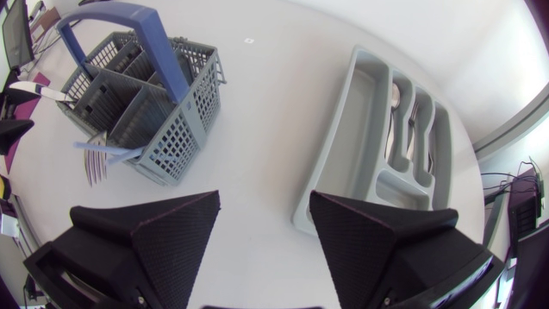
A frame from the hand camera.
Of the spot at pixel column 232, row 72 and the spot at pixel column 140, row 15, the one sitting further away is the spot at pixel column 232, row 72.
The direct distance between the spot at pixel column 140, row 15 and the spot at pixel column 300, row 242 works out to 292 mm.
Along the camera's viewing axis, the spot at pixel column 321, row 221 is 98 mm out.
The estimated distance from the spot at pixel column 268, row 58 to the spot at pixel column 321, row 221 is 342 mm.
